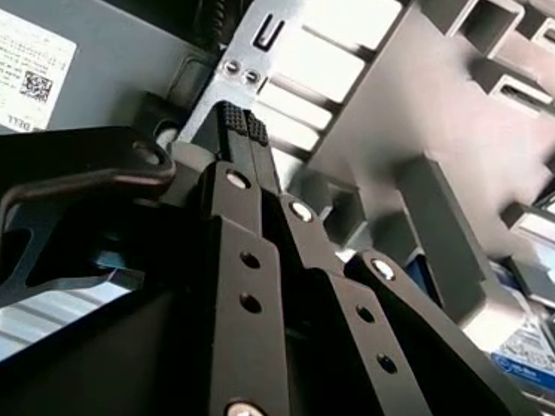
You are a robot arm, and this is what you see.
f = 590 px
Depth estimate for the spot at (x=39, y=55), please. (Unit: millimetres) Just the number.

193

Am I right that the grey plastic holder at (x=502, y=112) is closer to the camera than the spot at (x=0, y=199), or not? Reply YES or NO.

NO

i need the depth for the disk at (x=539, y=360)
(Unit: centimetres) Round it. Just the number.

38

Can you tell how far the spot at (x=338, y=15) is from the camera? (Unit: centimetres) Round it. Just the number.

35

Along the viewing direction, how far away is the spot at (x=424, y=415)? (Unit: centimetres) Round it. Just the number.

8

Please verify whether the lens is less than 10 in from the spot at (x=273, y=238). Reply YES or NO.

YES

